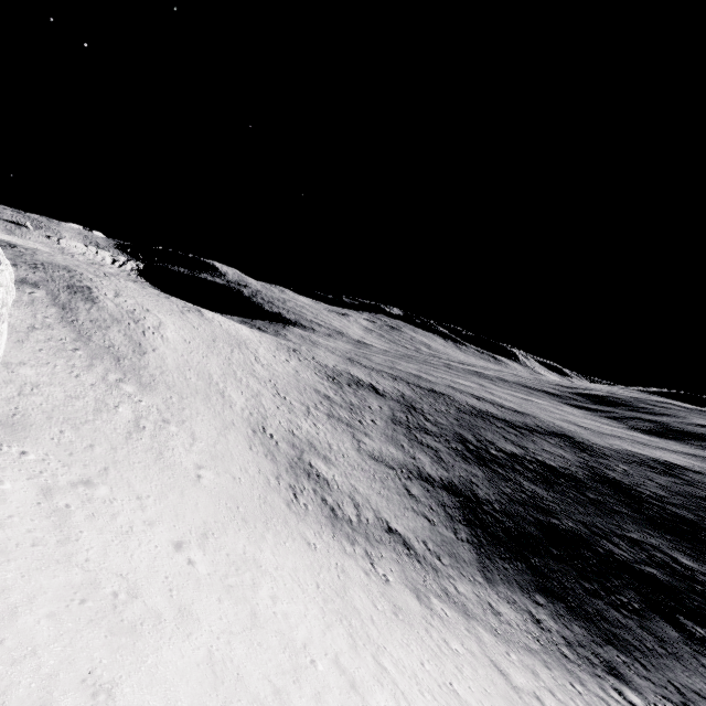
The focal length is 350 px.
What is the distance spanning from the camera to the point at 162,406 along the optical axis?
91.2ft

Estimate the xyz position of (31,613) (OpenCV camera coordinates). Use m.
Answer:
(-7.74, 6.28, 8.49)

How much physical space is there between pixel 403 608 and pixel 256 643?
13864 mm

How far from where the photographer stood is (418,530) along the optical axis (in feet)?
111

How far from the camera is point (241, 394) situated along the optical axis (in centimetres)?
3934

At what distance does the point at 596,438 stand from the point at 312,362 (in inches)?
2601

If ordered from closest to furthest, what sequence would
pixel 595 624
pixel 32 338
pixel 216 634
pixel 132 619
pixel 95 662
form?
pixel 95 662 → pixel 132 619 → pixel 216 634 → pixel 32 338 → pixel 595 624

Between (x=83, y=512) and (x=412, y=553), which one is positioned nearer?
(x=83, y=512)

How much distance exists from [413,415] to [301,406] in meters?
24.7

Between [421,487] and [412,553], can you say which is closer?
[412,553]

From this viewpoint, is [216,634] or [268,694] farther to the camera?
[216,634]

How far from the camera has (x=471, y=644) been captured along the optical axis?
2230cm

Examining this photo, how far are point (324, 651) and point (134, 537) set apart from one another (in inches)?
356

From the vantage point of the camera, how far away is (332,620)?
17.5 meters

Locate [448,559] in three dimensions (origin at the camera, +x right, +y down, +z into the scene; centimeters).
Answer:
(858, 1860, 3175)

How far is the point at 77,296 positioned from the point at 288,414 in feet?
79.9

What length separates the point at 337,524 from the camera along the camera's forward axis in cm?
2861

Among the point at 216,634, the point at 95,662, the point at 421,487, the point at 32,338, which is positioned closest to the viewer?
the point at 95,662

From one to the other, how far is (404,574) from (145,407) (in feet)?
76.6

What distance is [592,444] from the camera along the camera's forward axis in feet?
243

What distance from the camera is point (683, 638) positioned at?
28547 millimetres

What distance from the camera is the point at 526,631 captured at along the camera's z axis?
26.4m

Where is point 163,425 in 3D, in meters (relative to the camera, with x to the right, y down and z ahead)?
(-13.73, 5.25, 25.62)
